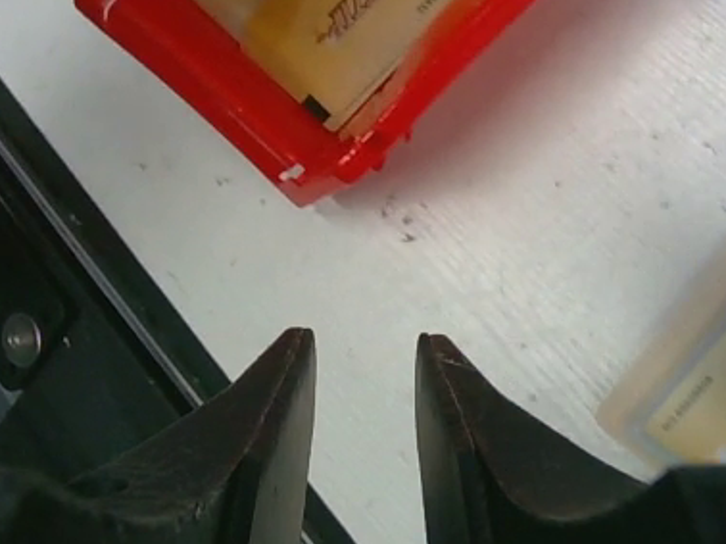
In terms of depth, which comes first from the camera: the surface at [450, 49] or the surface at [150, 279]?
A. the surface at [150, 279]
B. the surface at [450, 49]
B.
please estimate depth for the surface at [346, 31]
A. 17.3 centimetres
B. 10.6 centimetres
C. 28.1 centimetres
C.
What's the depth to the surface at [210, 441]?
A. 5.0 centimetres
B. 28.5 centimetres
C. 16.0 centimetres
D. 9.0 centimetres
D.
Are the camera and the surface at [346, 202] separated by more than 81 centimetres?
A. No
B. Yes
A.
Estimate depth: the surface at [260, 335].
A. 35.5 centimetres
B. 76.7 centimetres
A.
